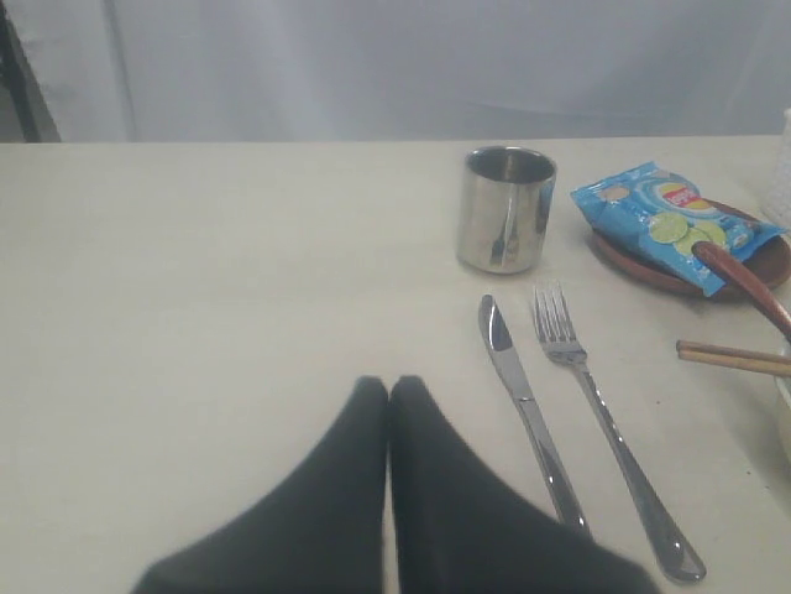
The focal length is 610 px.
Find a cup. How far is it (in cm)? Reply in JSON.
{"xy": [517, 194], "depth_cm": 41.7}
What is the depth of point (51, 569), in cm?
26.7
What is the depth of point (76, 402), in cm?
34.7
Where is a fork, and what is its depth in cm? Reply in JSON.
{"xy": [680, 562], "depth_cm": 27.8}
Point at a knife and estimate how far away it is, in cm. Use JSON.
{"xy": [496, 333], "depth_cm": 40.5}
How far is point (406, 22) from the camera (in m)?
0.95
